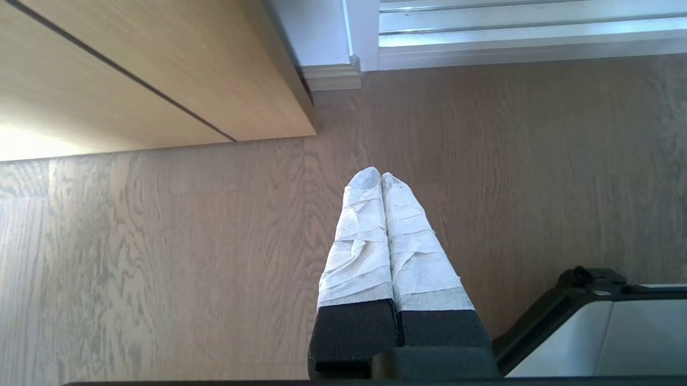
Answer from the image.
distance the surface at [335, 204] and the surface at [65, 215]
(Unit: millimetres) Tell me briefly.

The real-world distance between the surface at [335, 204] and the surface at [65, 215] is approximately 530mm.

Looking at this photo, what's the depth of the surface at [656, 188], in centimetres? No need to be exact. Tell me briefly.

In camera coordinates, the surface at [656, 188] has a depth of 62cm.

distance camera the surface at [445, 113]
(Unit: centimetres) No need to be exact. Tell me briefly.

Looking through the camera, the surface at [445, 113] is about 66cm away.

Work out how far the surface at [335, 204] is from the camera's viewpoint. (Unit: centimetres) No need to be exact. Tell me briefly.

The camera sees the surface at [335, 204] at a depth of 65cm.

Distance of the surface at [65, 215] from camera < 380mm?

Nope

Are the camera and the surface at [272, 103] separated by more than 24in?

Nope

